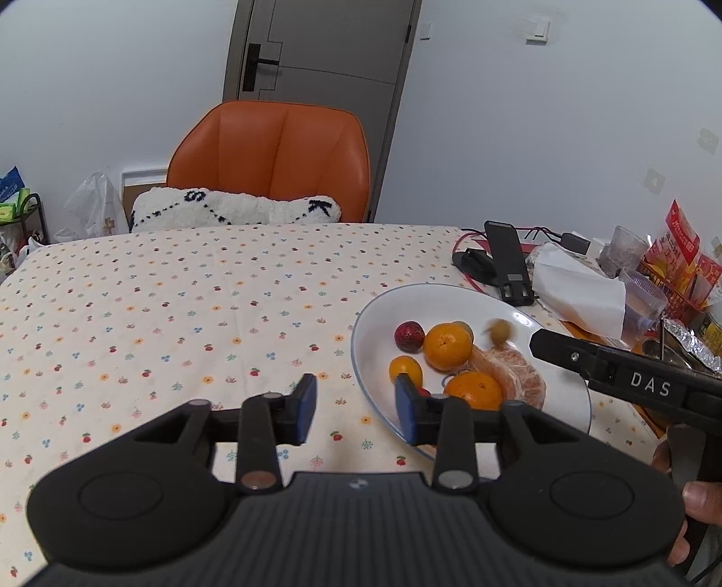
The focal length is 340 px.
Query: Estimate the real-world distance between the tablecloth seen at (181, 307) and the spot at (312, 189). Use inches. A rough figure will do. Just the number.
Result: 20
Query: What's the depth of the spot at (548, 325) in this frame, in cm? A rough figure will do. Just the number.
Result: 36
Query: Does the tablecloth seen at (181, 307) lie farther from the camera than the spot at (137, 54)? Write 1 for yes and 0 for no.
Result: 0
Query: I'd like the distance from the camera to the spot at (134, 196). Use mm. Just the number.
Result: 1238
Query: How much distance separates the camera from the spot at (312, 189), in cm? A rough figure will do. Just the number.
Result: 71
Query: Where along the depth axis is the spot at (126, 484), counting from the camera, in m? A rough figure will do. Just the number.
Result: 0.05
